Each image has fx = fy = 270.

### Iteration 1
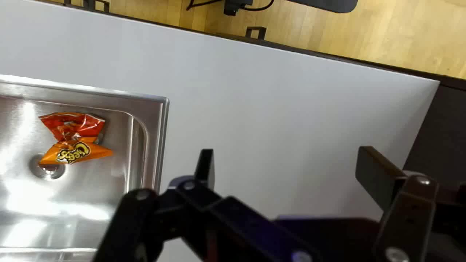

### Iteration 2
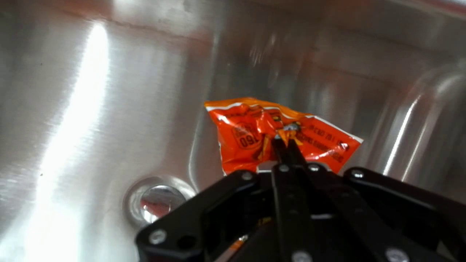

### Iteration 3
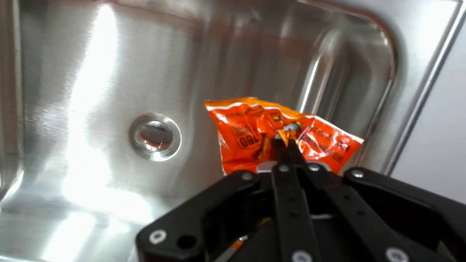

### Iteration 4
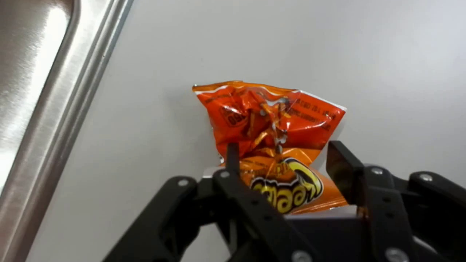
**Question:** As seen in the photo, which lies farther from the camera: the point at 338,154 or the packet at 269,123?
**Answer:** packet at 269,123

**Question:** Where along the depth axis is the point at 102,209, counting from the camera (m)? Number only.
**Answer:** 0.226

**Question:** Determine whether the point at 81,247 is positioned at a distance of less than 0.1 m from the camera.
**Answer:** No

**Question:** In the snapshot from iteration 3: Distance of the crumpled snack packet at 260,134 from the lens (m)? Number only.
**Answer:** 0.169

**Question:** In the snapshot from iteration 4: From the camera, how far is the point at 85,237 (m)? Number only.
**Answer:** 0.227

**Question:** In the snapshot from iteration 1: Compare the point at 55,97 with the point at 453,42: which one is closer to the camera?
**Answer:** point at 55,97

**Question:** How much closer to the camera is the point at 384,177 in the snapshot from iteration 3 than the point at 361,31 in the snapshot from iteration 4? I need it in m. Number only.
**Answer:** 0.107

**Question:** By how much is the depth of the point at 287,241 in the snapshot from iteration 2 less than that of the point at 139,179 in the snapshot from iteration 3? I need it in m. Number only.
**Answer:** 0.292

